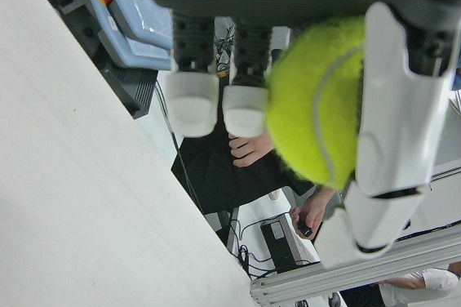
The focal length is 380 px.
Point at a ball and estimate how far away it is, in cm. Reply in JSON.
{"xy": [316, 77], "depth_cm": 11.1}
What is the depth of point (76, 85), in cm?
52.4
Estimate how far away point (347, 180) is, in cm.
11.1
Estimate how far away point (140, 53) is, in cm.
69.0
